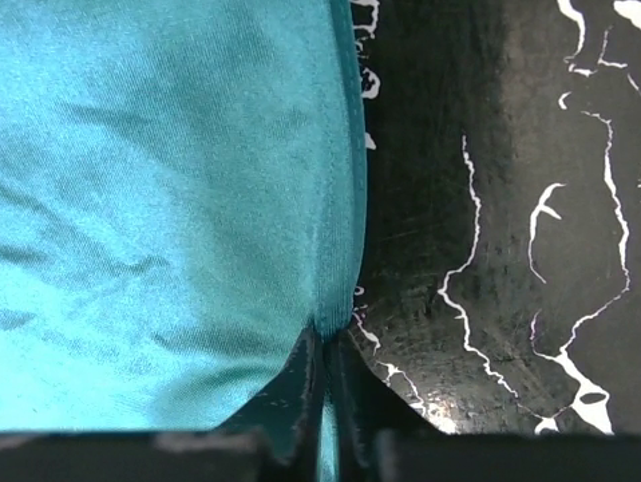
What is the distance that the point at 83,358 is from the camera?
0.167 meters

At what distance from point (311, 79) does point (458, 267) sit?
0.060 meters

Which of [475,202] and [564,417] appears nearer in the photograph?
[475,202]

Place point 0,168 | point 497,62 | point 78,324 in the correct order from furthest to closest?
point 78,324, point 0,168, point 497,62

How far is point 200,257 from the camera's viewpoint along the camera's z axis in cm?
14.7

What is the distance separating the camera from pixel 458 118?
0.122m

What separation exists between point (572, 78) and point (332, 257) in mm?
70

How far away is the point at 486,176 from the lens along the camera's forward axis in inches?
4.99

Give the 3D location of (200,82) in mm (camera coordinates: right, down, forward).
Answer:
(-28, -37, 126)

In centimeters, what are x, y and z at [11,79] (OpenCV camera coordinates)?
(-7.4, -3.8, 12.8)

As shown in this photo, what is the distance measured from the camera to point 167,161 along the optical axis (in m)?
0.136

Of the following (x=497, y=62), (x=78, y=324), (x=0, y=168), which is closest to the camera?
(x=497, y=62)

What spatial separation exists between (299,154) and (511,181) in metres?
0.052

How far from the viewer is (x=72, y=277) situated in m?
0.153

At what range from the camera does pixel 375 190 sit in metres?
0.131

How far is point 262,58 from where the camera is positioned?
0.121 meters

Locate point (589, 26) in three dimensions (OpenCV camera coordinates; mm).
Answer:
(57, -45, 111)

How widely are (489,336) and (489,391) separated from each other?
2.0 centimetres

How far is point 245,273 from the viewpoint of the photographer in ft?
0.486

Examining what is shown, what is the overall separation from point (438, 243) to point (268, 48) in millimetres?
62

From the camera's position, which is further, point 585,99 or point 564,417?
point 564,417

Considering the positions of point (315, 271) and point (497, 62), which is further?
point (315, 271)

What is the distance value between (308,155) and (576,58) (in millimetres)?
63
